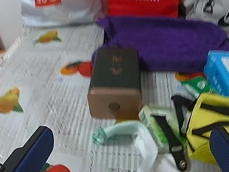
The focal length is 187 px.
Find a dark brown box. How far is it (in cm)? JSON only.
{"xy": [115, 82], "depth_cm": 27.9}
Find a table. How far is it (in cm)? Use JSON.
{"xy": [20, 76], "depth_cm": 35.9}
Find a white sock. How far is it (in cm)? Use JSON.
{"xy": [166, 170], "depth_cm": 21.0}
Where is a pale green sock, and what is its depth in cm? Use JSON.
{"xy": [117, 132], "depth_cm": 22.1}
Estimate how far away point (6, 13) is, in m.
0.64
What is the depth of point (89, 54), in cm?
43.2
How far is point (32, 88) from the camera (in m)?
0.34
